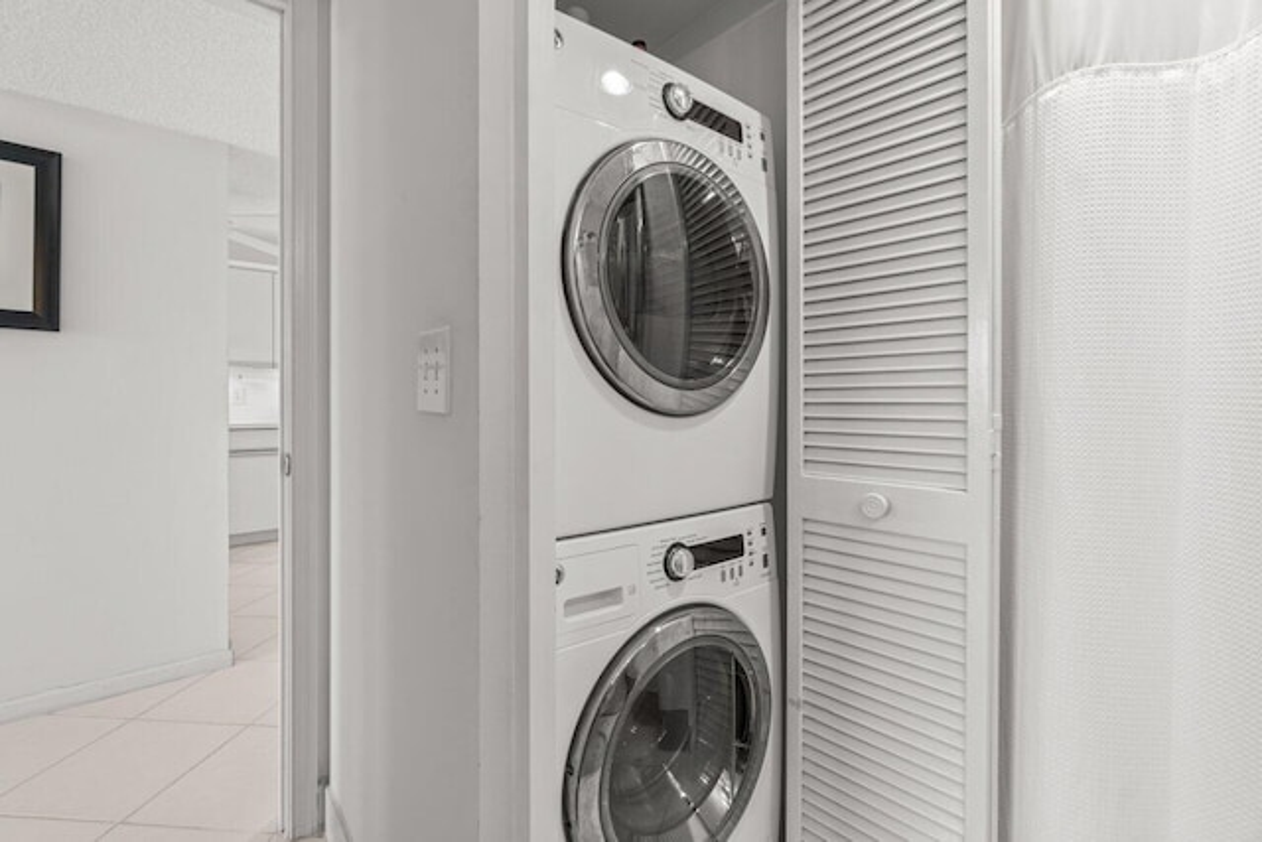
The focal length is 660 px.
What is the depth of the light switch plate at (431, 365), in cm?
99.0
